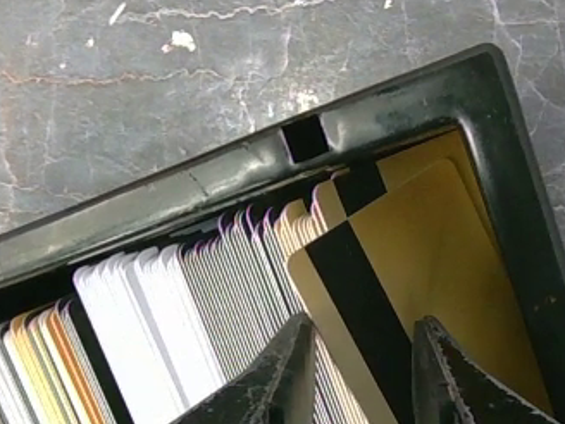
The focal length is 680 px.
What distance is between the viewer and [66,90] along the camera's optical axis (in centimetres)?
22.8

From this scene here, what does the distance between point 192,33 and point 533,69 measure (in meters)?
0.10

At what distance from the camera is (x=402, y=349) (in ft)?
0.48

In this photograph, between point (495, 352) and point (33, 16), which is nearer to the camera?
point (495, 352)

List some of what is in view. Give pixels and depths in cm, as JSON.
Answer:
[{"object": "gold card", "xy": [460, 266], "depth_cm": 14.9}, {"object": "black tray", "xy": [219, 178], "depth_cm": 12.3}]

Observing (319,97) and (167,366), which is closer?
(167,366)

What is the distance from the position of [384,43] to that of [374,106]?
0.08m

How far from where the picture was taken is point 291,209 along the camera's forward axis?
0.507 ft

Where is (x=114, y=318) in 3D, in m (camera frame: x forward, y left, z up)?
(0.176, 0.042, -0.027)

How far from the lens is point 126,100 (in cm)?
22.0

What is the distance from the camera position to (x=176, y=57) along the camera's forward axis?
21.1 cm

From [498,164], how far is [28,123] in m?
0.18

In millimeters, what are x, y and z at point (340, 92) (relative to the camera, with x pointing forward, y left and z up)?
(194, -17, 34)

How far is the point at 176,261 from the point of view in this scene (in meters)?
0.17

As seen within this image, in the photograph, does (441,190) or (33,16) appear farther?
(33,16)

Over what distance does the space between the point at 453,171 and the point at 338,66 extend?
5.8 centimetres

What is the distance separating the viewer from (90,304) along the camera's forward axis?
177mm

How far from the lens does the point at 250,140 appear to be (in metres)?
0.12
